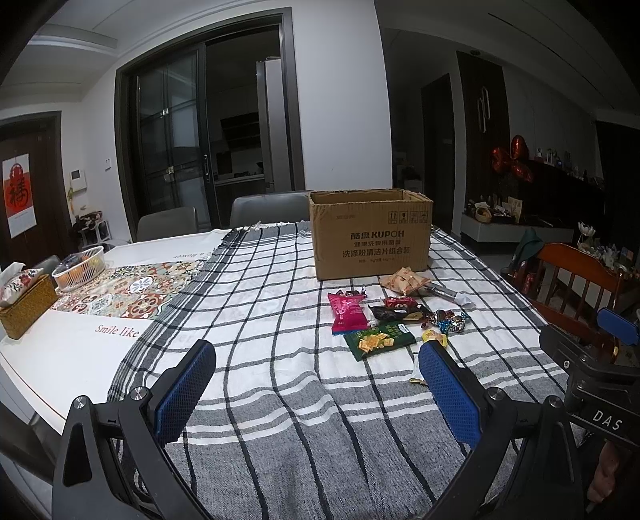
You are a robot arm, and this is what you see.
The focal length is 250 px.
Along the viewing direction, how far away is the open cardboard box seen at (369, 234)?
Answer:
43.7 cm
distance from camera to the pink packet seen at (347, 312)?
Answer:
34.2 cm
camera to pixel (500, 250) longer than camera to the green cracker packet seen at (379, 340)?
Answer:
yes
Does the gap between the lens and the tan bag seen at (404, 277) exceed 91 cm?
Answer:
no
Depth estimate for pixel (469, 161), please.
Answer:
206.4 cm
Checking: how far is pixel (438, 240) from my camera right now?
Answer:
64.6 cm
